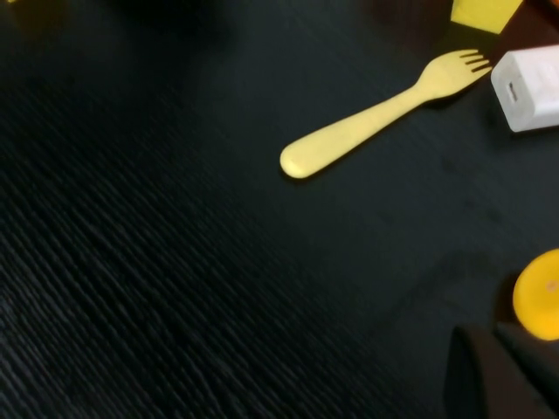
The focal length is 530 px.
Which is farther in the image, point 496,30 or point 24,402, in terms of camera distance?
point 496,30

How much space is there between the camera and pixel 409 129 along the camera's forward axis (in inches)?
13.57

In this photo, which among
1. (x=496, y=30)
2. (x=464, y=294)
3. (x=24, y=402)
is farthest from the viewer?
(x=496, y=30)

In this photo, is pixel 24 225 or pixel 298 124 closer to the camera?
pixel 24 225

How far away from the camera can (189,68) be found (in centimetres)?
34.0

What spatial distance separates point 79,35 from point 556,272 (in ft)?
1.037

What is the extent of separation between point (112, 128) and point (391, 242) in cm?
18.0

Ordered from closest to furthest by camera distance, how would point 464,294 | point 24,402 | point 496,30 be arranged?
point 24,402
point 464,294
point 496,30

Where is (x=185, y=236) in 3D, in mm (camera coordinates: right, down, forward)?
(-53, 8, 302)

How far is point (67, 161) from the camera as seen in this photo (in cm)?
30.9

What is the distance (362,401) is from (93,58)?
0.259 meters

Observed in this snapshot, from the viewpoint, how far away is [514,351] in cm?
10.1

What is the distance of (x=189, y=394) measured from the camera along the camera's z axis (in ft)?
0.899

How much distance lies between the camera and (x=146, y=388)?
0.895 feet

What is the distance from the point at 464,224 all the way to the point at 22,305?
25.6 centimetres

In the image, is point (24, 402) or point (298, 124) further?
point (298, 124)

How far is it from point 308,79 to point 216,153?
0.082 m

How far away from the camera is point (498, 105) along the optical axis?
1.179 ft

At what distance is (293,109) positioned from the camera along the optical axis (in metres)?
0.339

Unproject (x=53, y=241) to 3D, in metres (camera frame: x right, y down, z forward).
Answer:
(-0.123, 0.011, 0.293)

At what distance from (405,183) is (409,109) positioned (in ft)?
0.174

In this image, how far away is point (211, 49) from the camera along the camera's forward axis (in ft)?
1.138

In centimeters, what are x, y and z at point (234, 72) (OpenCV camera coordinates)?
(-2.8, -9.6, 34.3)
